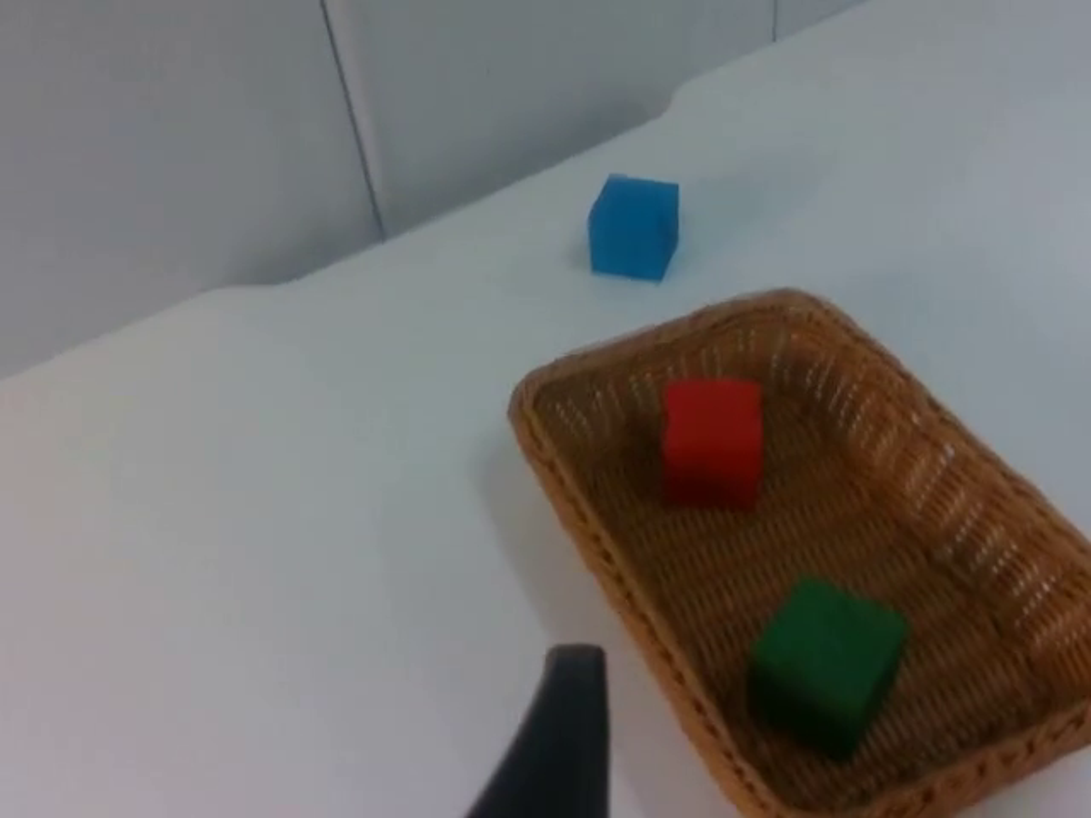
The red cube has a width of 2.0 inches.
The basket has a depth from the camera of 19.5 inches.
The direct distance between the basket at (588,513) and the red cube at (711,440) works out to 3.0 inches.
